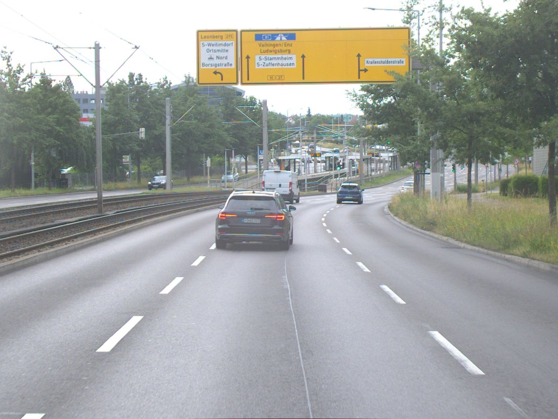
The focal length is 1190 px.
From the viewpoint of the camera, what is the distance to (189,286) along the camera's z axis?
59.9ft

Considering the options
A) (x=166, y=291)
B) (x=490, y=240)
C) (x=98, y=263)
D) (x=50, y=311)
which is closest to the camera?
(x=50, y=311)

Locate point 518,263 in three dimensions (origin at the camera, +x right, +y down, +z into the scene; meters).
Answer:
(4.97, 1.11, 24.80)

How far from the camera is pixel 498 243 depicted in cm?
2904

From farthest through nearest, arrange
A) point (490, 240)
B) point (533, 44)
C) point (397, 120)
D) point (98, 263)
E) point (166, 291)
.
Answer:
point (397, 120), point (490, 240), point (533, 44), point (98, 263), point (166, 291)

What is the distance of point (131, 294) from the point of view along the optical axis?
54.8 ft

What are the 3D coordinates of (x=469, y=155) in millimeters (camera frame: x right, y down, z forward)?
(6369, -1781, 39901)

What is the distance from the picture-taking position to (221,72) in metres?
56.1

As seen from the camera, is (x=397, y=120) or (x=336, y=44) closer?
(x=336, y=44)

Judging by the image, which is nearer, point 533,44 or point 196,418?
point 196,418

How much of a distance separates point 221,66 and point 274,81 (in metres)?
2.60

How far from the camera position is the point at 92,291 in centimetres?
1724

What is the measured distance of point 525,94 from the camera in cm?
2941

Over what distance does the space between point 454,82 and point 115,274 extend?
2230 centimetres

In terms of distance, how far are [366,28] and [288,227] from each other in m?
29.6

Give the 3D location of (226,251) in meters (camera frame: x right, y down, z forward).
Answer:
(-1.22, 0.95, 27.63)

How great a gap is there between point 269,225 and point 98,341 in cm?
1575

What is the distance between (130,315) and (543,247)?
12328 mm

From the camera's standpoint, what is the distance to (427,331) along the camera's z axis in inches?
508

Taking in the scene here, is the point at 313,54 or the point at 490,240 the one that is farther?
the point at 313,54

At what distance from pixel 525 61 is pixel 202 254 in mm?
8428

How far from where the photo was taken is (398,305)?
15497mm

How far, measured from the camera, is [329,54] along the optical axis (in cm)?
5576
